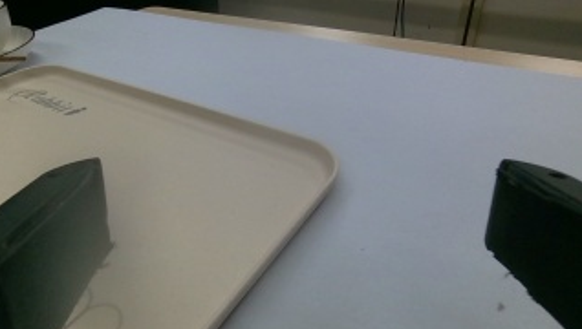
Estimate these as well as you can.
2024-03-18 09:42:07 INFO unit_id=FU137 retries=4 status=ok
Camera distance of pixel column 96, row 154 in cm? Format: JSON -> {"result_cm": 28.6}
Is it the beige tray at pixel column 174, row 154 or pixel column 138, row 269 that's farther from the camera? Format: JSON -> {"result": "beige tray at pixel column 174, row 154"}
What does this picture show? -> It shows a close view of a table from between two dark gripper fingers, with part of a beige tray on the left.
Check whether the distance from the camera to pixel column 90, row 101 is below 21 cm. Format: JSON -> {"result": false}
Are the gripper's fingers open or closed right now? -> The gripper's fingers are wide open.
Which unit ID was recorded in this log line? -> The recorded unit ID is FU137.
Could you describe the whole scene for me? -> A beige tray with rounded corners and some dark lettering lies on a pale bluish-white tabletop. Two dark gripper fingers reach in from the left and right, and part of a white cup on a saucer peeks in at the upper left. Beyond the table's far edge there is a light wooden strip and a dim background with some thin dark lines.
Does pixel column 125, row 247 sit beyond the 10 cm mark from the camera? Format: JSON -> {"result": true}
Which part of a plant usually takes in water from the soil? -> The roots
